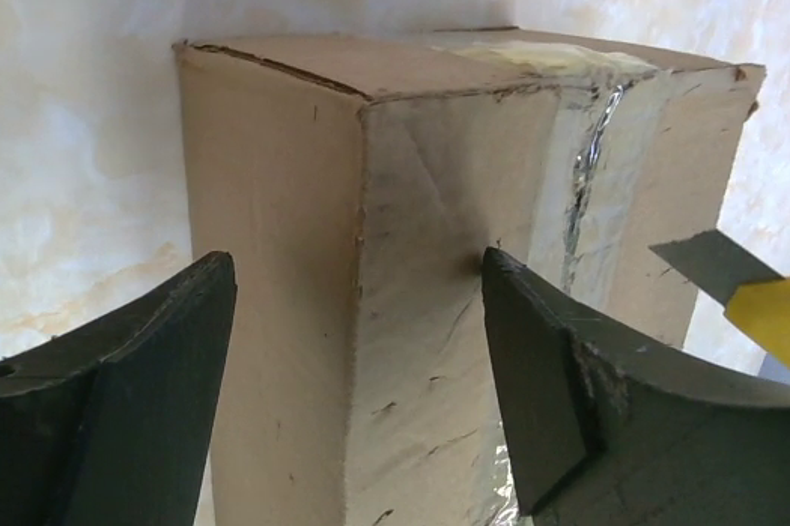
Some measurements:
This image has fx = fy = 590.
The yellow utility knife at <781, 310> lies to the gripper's right.
